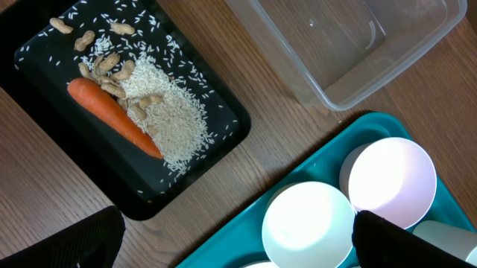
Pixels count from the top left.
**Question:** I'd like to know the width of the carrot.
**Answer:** 0.025 m

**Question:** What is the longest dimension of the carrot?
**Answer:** 0.131 m

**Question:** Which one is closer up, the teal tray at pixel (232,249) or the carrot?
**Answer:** the carrot

